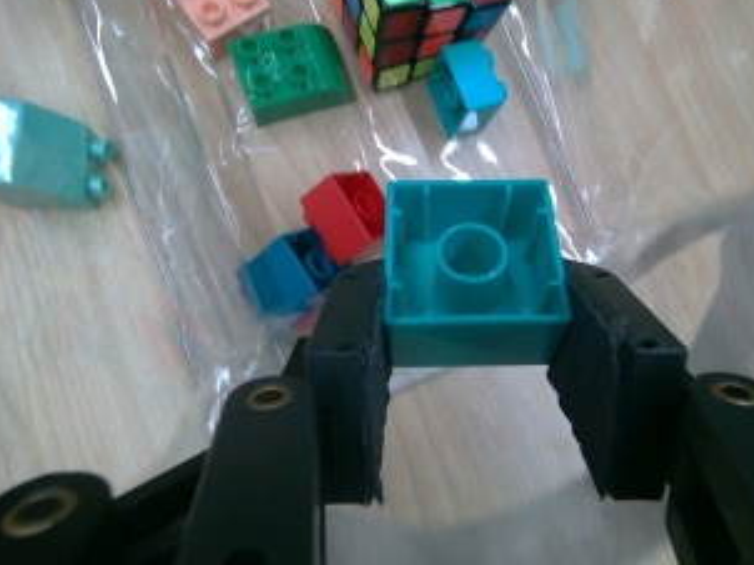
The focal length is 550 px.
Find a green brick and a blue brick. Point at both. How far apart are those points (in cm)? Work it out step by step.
Green brick: at (283, 71), depth ≈ 22.8 cm
Blue brick: at (283, 273), depth ≈ 20.8 cm
Offset in the image plane ≈ 8.5 cm
Depth offset = 22.8 - 20.8 = 2.0 cm
Total distance = sqrt(offset in the image plane^2 + depth offset^2) = sqrt(8.5^2 + 2.0^2) = 8.7 cm
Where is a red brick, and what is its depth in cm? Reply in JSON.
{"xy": [345, 213], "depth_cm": 21.2}
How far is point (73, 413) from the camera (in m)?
0.21
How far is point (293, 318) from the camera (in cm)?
22.9
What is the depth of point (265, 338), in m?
0.23
